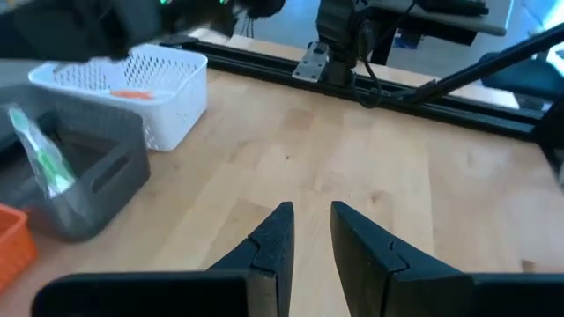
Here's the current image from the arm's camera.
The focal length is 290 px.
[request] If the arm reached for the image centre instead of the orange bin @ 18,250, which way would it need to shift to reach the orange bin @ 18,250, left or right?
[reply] left
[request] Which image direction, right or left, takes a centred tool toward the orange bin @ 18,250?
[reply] left
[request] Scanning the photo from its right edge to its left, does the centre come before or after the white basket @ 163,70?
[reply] before
